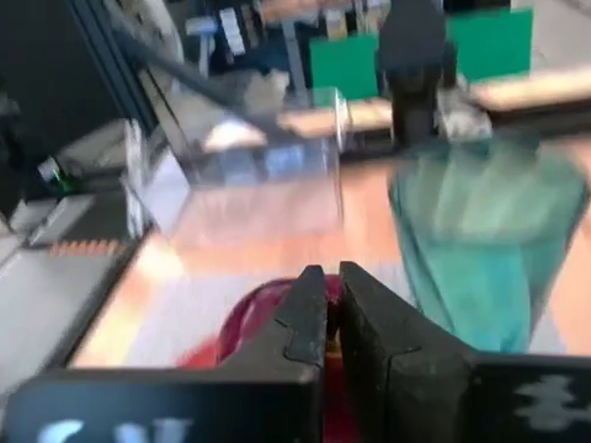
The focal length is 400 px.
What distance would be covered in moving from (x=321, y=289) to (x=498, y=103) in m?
0.564

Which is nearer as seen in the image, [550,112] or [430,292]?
[430,292]

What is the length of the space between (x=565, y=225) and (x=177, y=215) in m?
0.394

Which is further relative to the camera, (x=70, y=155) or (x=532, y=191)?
(x=70, y=155)

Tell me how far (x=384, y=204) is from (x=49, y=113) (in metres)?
0.510

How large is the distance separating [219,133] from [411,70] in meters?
0.246

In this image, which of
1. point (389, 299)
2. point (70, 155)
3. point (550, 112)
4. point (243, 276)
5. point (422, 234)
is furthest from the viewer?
point (70, 155)

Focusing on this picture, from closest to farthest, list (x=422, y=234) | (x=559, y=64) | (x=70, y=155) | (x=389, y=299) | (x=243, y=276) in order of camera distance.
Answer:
(x=389, y=299) < (x=422, y=234) < (x=243, y=276) < (x=70, y=155) < (x=559, y=64)

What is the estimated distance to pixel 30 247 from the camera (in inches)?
21.82

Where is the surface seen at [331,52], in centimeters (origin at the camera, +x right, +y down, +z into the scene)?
(14.0, -66.0, 155.3)

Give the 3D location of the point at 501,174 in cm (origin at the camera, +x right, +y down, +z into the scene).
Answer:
(11.2, -2.6, 22.0)

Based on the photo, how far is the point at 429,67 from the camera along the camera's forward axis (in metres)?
0.440

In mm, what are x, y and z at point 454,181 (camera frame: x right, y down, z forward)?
(89, -22, 225)

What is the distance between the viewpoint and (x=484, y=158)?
0.748 feet

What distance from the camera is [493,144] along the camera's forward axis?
230 millimetres

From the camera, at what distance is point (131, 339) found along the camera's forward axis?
1.254 ft

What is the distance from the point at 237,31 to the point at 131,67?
1.471m

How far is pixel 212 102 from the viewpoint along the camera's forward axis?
507 millimetres

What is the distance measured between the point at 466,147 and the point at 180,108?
1.303 ft

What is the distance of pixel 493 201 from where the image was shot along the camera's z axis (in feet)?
0.694

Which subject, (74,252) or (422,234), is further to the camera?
(74,252)

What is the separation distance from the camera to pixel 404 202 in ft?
0.686

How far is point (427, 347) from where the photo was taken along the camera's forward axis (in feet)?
0.207
